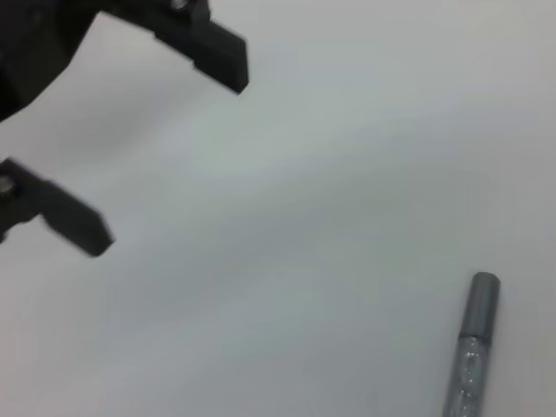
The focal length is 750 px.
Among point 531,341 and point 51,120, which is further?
point 51,120

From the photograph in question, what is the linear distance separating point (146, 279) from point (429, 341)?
0.144 m

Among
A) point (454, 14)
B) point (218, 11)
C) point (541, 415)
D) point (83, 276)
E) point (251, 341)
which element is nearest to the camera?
point (541, 415)

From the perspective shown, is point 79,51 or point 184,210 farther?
point 79,51

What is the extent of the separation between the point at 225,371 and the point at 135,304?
0.063 metres

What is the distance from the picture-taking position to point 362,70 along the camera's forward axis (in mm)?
433

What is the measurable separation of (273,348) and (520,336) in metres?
0.108

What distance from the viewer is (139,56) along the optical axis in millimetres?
486

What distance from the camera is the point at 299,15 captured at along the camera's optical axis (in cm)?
47.4

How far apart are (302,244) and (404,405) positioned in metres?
0.097

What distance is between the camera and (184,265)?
15.01 inches

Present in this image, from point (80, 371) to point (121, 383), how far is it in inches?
0.92

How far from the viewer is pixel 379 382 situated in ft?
1.050

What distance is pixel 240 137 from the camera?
424mm

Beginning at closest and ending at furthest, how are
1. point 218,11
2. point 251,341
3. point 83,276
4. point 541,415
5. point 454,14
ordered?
point 541,415 → point 251,341 → point 83,276 → point 454,14 → point 218,11

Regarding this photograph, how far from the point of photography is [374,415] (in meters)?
0.312

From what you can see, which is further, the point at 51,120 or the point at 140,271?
the point at 51,120

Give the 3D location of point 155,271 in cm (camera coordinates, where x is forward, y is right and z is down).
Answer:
(38.3, -6.2, 3.2)

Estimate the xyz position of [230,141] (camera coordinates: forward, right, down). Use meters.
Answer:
(0.425, -0.026, -0.037)

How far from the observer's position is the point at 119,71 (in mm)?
482

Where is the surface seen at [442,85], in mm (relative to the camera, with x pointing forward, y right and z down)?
(412, 90, -67)

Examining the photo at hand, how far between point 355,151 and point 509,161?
3.09 inches

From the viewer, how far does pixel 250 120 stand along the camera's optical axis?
1.411 feet
